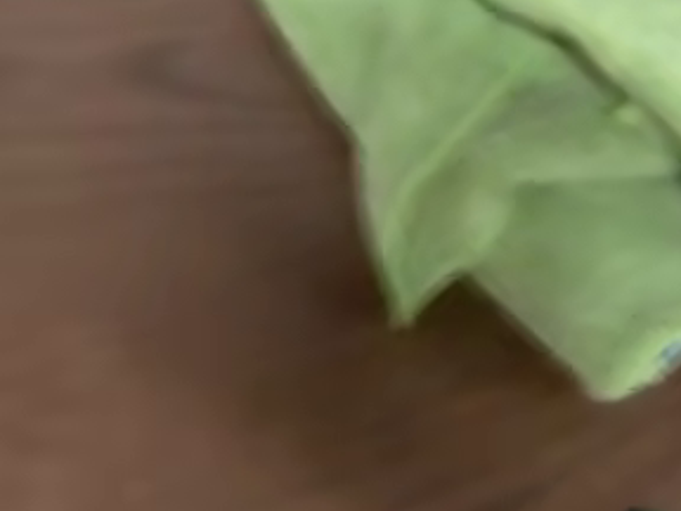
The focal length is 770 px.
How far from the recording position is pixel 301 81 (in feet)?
1.182

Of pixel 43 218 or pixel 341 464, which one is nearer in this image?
pixel 341 464

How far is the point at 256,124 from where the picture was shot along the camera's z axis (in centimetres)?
34.5

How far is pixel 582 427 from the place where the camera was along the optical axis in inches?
11.60

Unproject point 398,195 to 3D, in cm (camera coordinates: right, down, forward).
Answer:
(2.0, -2.2, 28.4)

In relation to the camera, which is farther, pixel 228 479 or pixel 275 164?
pixel 275 164

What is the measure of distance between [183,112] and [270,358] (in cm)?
12.4

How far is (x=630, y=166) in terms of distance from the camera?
0.283m

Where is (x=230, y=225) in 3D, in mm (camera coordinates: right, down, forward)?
(-46, -12, 317)

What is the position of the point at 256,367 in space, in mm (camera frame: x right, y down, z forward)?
(-32, 43, 289)

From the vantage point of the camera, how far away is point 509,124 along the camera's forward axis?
0.951 ft

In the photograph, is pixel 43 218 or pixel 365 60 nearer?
pixel 43 218

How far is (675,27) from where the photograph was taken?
28.6cm

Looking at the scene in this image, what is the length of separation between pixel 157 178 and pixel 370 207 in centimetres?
9.6

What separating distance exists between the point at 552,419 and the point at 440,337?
0.163ft

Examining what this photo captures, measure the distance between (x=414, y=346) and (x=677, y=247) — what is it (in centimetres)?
9.5

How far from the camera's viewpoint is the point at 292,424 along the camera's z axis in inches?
11.01

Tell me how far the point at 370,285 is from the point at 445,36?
4.12 inches

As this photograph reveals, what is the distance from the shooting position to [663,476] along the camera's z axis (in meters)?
0.289

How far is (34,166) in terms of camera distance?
320mm

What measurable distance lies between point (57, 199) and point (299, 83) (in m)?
0.123

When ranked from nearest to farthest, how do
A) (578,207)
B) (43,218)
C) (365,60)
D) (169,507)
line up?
(169,507) → (578,207) → (43,218) → (365,60)

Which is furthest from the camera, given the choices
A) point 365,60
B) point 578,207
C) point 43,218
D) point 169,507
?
point 365,60
